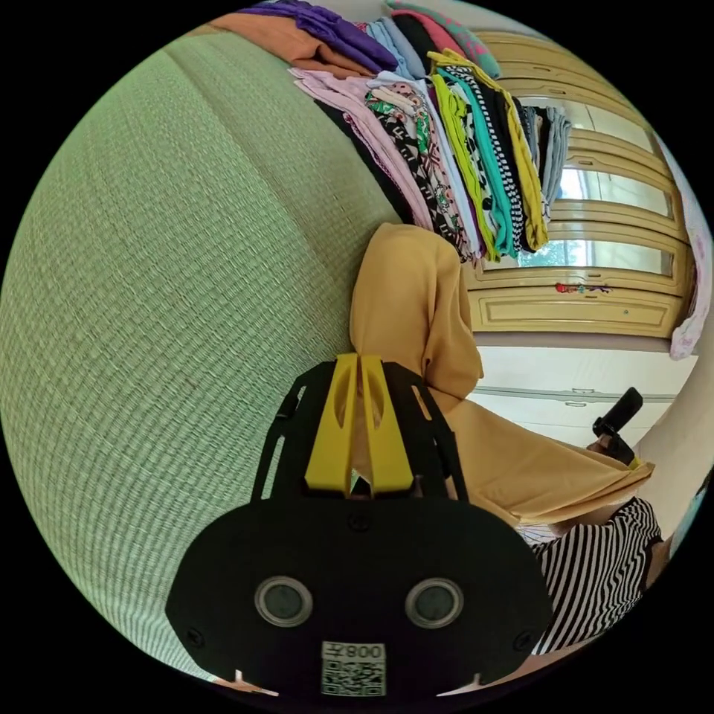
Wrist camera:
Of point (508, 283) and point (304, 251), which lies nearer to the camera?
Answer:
Looks like point (304, 251).
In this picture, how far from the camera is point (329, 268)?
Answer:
Looks like 5.8 inches.
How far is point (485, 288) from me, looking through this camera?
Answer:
41.9 inches.
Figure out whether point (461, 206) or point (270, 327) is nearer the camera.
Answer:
The nearer one is point (270, 327).
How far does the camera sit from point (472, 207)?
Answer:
That's 9.2 inches.
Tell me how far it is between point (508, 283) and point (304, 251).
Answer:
~50.8 inches
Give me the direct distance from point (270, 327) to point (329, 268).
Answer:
Roughly 2.7 inches.
